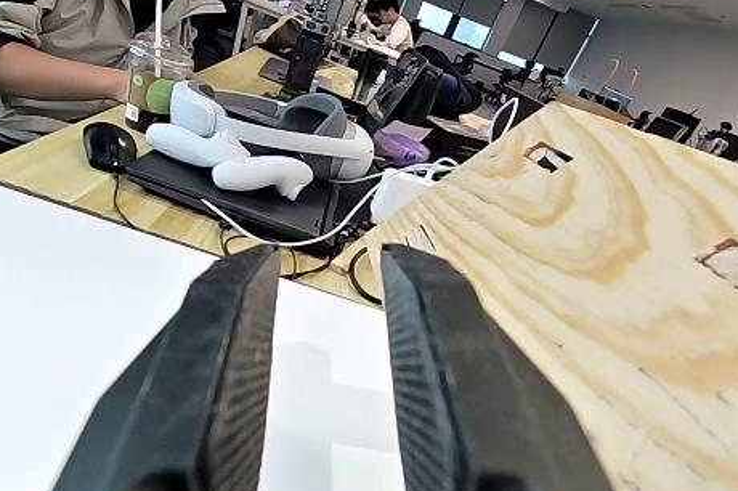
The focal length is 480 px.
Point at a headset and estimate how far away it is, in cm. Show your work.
Position in the image: (313, 138)
Opposite edges: (148, 132), (372, 152)
Span in the image = √((372 − 148)² + (152 − 132)²) = 225 px
True span ≈ 32.3 cm
Depth = focal length × true span / span in the image = 480 × 32.3 / 225 = 68.9 cm
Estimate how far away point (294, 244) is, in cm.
58.9
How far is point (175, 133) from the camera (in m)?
0.646
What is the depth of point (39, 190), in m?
0.538
